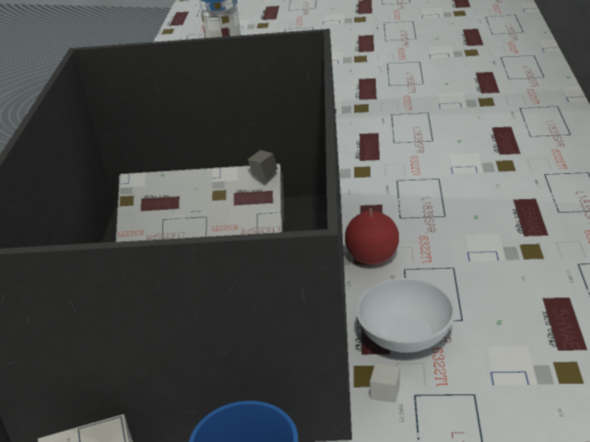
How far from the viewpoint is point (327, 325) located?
0.62 metres

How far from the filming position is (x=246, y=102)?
3.110 ft

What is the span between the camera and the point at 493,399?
720 millimetres

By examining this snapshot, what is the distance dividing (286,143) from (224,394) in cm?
39.5

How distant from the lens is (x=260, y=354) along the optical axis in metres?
0.64

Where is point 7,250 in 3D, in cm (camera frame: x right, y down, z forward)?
(-21.2, 2.2, 59.1)

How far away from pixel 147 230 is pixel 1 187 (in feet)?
0.75

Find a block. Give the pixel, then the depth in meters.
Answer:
[385, 383], 0.716 meters

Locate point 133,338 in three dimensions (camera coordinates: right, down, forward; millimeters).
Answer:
(-128, 93, 633)

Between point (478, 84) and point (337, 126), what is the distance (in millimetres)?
248

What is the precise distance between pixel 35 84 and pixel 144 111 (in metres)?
2.98

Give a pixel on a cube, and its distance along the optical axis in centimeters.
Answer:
(263,164), 89.2 centimeters

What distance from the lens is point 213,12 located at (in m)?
1.12

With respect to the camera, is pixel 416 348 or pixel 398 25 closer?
pixel 416 348

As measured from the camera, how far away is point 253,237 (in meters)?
0.58

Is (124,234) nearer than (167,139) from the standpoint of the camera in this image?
Yes

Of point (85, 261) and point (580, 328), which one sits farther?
point (580, 328)

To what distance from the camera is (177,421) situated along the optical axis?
68.7 centimetres

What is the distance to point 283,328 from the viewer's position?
2.046ft
